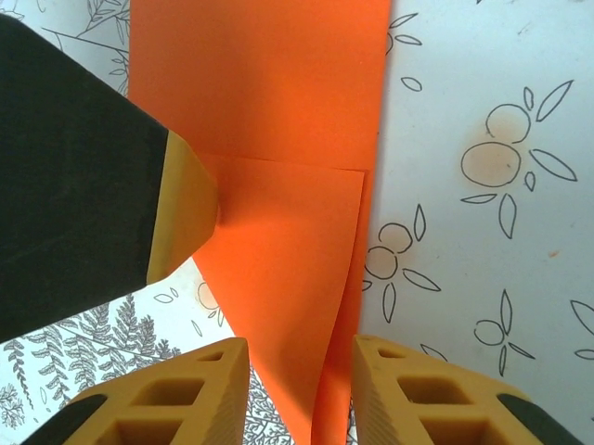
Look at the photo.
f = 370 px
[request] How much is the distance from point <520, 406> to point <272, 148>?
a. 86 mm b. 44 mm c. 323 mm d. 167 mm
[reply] a
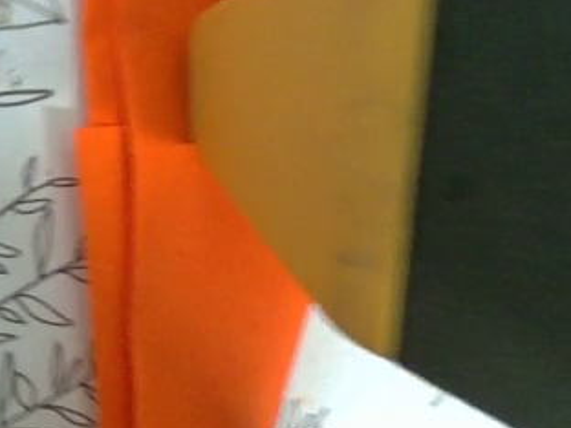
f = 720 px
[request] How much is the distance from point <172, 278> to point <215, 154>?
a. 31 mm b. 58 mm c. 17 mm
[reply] c
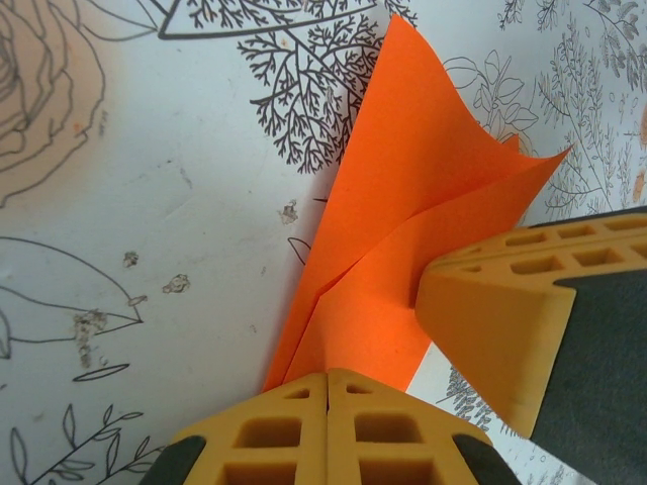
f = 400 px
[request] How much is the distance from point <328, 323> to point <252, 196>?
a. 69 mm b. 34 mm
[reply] b
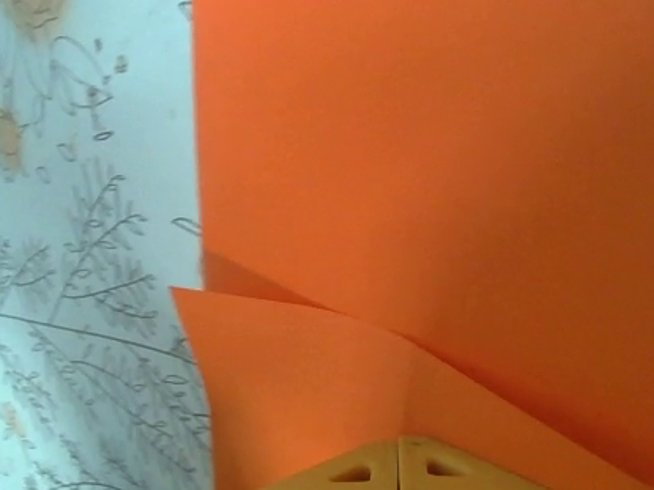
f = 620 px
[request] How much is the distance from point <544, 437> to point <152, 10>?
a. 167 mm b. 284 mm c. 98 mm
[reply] c
